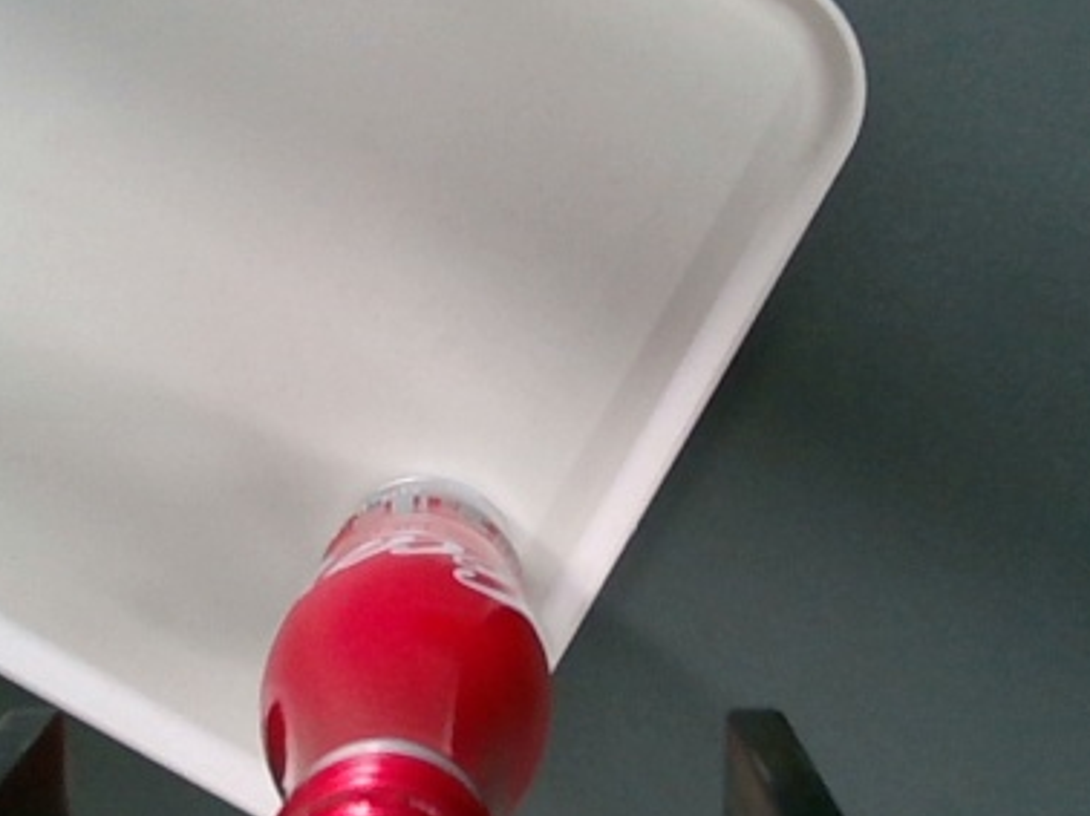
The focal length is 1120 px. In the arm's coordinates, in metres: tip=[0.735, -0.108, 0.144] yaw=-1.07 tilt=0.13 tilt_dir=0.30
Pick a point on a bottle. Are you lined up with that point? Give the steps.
Bottle: pixel (408, 670)
Where the gripper would land: (384, 729)
Error right in the picture ≈ 0.003 m
Error up in the picture ≈ 0.003 m
Picture right, in the arm's axes = (cos(yaw), sin(yaw)) = (cos(-1.07), sin(-1.07)) = (0.480, -0.877)
Picture up, in the arm's axes = (-sin(yaw), cos(yaw)) = (0.877, 0.480)
Move = error right × picture right + error up × picture up = 0.003 × (0.480, -0.877) + 0.003 × (0.877, 0.480) = (0.004, -0.001) m
Goal = tip + move = (0.735, -0.108) + (0.004, -0.001) = (0.739, -0.109) m
Distance to move = √(0.004² + (-0.001)²) = 0.004 m
Lined up (within 0.02 m)? 0.004 < 0.02, so yes
